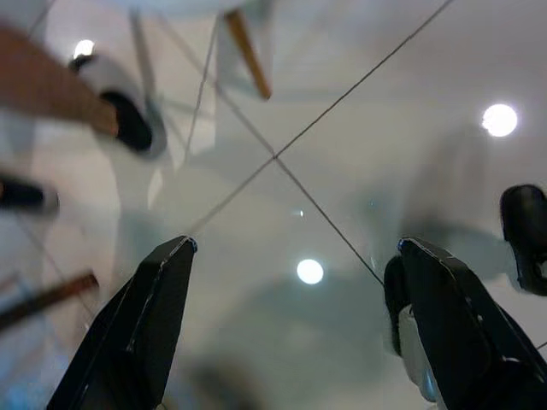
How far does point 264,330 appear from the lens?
80.0 centimetres

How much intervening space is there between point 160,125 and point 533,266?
742 millimetres

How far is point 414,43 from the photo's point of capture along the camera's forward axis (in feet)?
2.01

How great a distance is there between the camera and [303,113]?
26.10 inches

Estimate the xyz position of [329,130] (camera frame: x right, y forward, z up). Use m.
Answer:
(0.099, 0.669, 0.141)

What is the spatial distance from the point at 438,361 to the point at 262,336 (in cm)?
77.0

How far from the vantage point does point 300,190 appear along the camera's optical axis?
26.99 inches

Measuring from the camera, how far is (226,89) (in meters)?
0.69

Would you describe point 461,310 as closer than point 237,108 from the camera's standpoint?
Yes

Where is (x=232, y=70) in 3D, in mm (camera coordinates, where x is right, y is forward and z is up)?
(-90, 678, 261)

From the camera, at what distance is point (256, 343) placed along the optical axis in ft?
2.67

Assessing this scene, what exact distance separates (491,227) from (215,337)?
2.076 feet

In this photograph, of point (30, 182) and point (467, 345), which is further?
point (30, 182)

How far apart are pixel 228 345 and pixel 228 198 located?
0.37 meters

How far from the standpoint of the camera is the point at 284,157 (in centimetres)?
69.4

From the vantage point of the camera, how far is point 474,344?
0.07 meters

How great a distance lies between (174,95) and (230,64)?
5.22 inches

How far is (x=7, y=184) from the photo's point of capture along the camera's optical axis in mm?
809

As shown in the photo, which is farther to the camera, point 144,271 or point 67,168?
point 67,168

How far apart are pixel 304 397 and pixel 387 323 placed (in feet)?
0.98

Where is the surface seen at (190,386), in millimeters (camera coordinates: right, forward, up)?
(-222, 872, -460)
